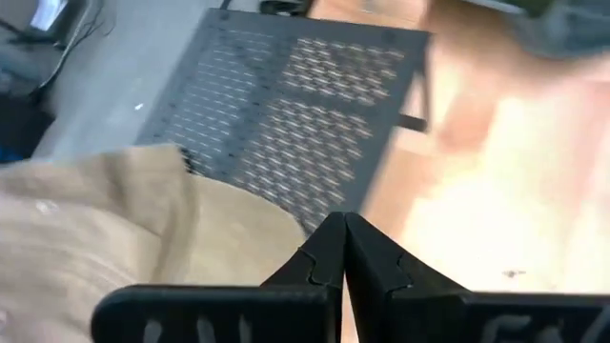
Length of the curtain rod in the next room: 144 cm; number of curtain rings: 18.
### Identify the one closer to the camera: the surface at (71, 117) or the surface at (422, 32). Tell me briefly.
The surface at (422, 32) is nearer.

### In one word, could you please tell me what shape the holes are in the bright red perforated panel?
Grey

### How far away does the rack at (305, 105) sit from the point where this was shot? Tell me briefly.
Close to 230 mm.

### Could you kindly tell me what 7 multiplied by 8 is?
It is 56

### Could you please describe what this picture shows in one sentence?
A black gripper is in front of some beige fabric and a dark grey surface full of holes, with a light brown floor to the right.

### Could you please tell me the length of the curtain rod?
144 cm

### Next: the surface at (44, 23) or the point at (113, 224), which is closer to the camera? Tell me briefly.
The point at (113, 224), I think.

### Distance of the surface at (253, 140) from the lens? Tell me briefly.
Roughly 238 mm.

